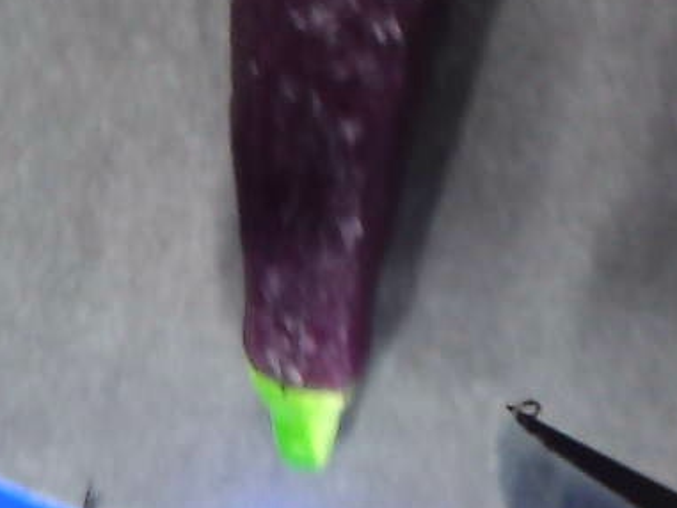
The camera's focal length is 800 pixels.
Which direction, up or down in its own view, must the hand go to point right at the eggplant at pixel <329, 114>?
up
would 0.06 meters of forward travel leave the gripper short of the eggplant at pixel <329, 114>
no
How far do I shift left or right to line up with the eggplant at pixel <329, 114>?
right 0.019 meters
